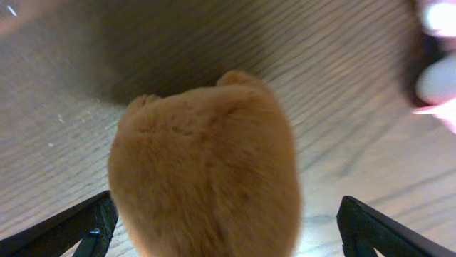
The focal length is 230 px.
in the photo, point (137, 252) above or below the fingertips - below
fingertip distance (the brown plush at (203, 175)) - 1in
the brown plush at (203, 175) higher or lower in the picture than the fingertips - higher
